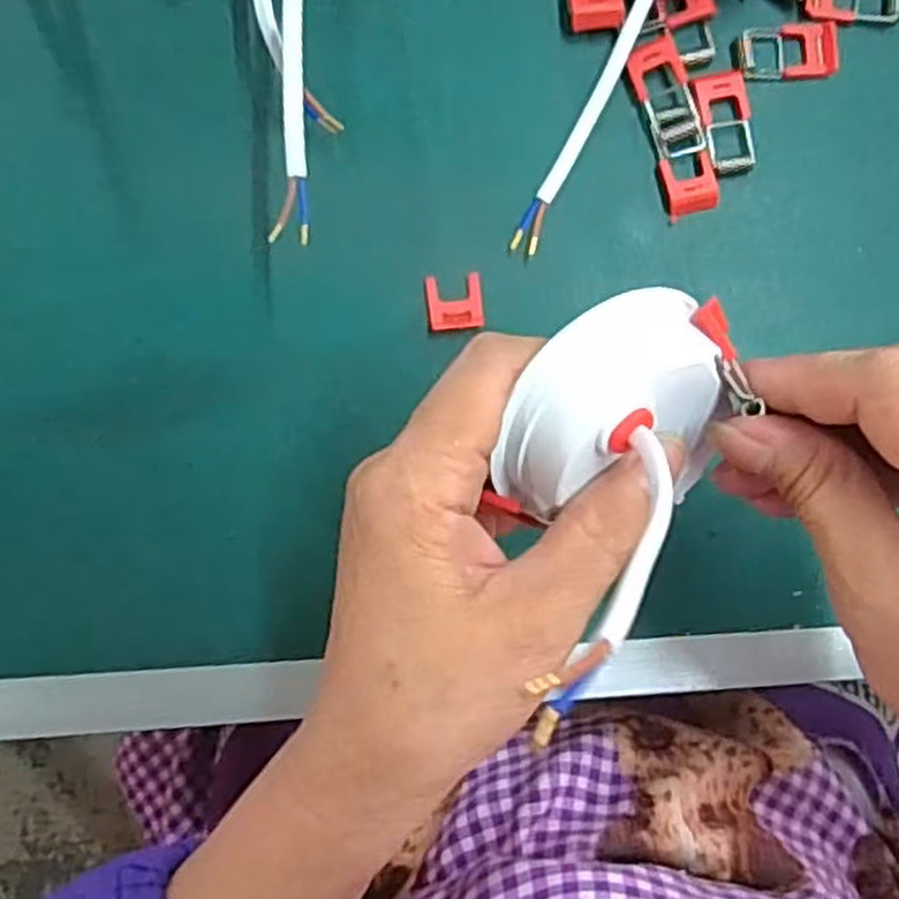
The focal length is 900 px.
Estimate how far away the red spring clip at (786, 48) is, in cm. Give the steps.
Edges: (734, 55), (839, 51)
True size ≈ 3.8 cm
Size in the image = √((839 - 734)² + (55 - 51)²) = 105 px
Depth = focal length × true size / size in the image = 900 × 3.8 / 105 = 32.6 cm
